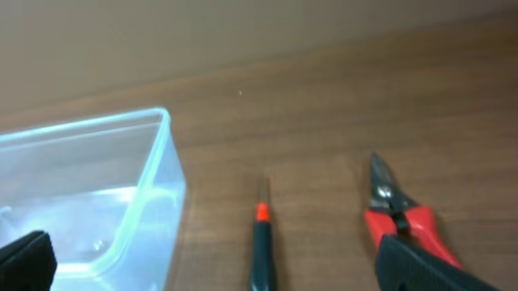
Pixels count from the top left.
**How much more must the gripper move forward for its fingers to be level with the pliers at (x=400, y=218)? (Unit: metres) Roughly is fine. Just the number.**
0.14

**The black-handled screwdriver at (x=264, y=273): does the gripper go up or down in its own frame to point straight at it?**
down

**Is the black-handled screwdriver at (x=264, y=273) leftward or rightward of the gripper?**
right

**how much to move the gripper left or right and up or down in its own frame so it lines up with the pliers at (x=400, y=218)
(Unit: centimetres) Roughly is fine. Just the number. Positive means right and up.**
(15, -11)

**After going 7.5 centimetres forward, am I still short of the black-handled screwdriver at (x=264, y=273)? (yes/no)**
yes

